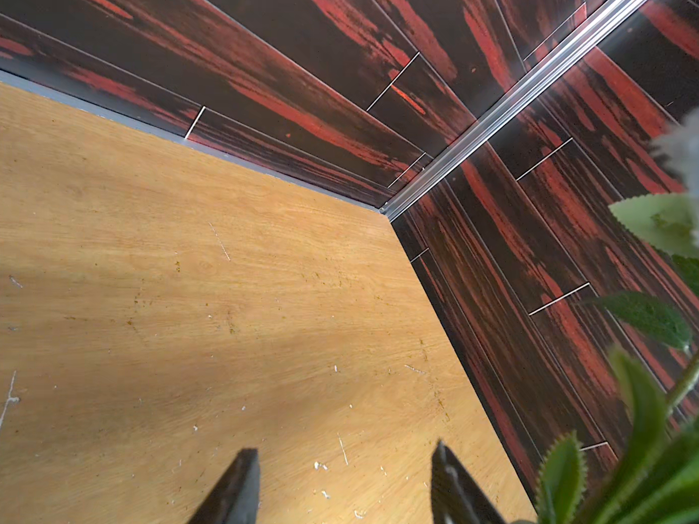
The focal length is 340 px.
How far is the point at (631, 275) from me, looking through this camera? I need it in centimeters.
That's 57.5 cm.
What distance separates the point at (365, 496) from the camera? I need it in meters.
Around 0.351 m.
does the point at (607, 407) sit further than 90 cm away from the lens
no
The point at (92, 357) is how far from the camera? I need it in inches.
Approximately 9.5 in.
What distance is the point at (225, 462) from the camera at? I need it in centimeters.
Its depth is about 26.9 cm.
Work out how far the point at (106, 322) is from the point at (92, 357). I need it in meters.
The distance is about 0.029 m.
